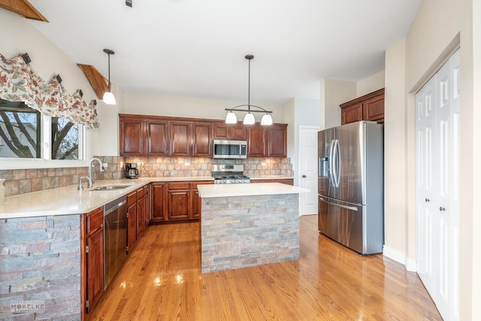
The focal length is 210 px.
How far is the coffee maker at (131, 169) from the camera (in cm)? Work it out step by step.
Edge pixels: (131, 162), (131, 178)
Physical size ≈ 32.2 cm
Size in pixels = 178 - 162 = 16 px
Depth = focal length × physical size / size in pixels = 210 × 32.2 / 16 = 422.6 cm
